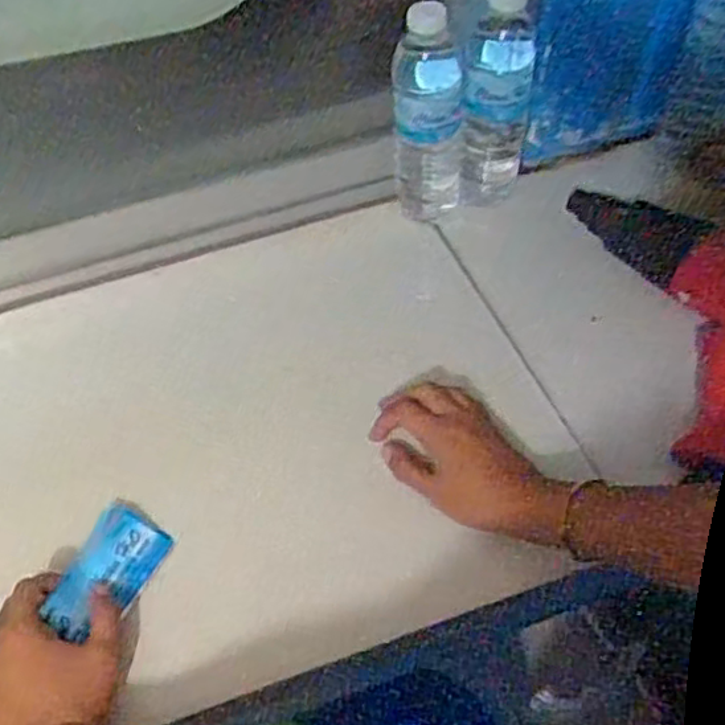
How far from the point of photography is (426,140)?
74.2 cm

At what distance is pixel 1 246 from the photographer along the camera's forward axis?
2.334ft

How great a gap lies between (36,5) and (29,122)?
104 millimetres

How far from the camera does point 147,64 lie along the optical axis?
645 mm

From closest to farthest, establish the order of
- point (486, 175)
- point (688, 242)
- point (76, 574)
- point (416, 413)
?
point (76, 574) < point (416, 413) < point (688, 242) < point (486, 175)

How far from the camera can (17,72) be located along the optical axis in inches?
24.08

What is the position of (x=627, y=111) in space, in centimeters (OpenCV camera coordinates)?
(25.7, -24.3, 79.8)

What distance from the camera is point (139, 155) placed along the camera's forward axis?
2.354 feet

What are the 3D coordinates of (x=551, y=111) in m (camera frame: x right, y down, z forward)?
(0.175, -0.234, 0.762)

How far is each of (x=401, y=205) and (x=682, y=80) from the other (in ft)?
0.936

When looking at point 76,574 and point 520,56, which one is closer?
point 76,574

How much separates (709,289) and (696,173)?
0.133m

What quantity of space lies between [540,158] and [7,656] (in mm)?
645

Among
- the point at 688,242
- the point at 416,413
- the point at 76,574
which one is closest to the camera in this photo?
the point at 76,574

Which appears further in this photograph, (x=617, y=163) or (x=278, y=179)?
(x=617, y=163)

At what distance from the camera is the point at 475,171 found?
782mm

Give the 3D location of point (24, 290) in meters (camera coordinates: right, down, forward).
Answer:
(-0.322, -0.069, 0.746)

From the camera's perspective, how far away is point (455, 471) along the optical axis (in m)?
0.582

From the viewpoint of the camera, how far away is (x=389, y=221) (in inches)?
31.51

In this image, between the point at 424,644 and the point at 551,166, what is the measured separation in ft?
1.657

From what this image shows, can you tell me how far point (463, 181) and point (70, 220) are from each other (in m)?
0.374

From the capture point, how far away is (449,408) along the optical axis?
61.3 centimetres

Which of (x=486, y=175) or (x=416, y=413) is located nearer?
(x=416, y=413)
